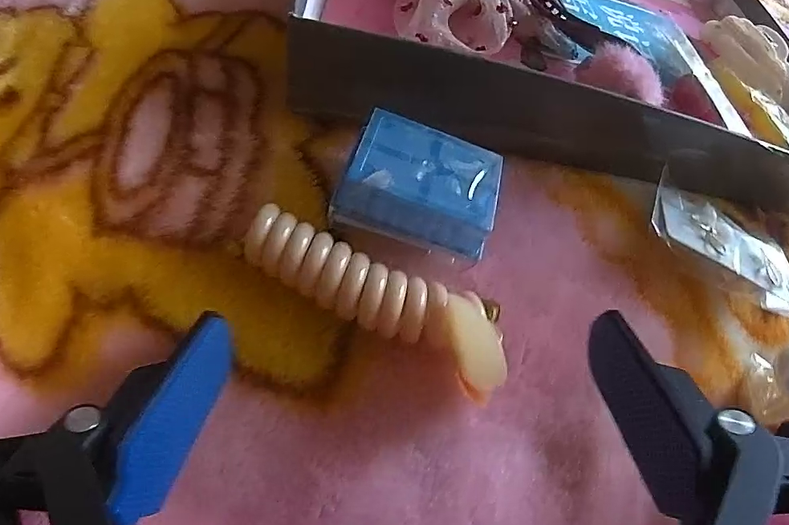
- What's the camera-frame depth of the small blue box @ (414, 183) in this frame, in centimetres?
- 13.0 centimetres.
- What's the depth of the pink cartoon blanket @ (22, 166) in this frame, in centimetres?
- 12.3 centimetres.
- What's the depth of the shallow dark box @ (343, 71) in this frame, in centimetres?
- 15.1 centimetres.
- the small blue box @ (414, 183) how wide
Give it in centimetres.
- 4.2 centimetres.
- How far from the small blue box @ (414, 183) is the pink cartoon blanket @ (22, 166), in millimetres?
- 126 millimetres.
